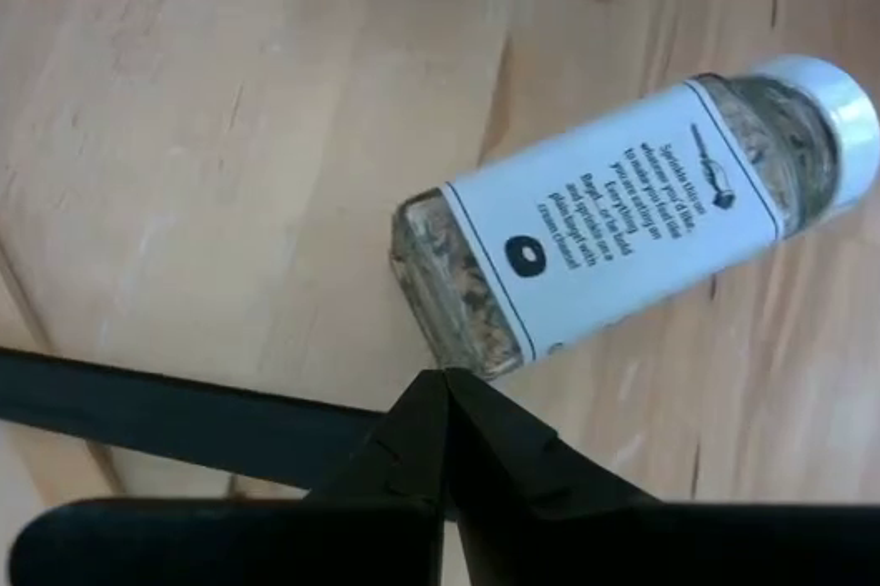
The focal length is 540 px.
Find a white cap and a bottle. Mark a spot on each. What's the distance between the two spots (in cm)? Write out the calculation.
White cap: pixel (805, 74), depth: about 12.5 cm
Bottle: pixel (584, 227), depth: about 11.4 cm
Gap across the image: about 6.8 cm
Depth gap = 12.5 - 11.4 = 1.1 cm
Distance = sqrt(gap across the image^2 + depth gap^2) = sqrt(6.8^2 + 1.1^2) = 6.9 cm
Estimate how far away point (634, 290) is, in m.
0.113
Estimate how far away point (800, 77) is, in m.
0.125
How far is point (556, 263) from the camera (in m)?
0.113
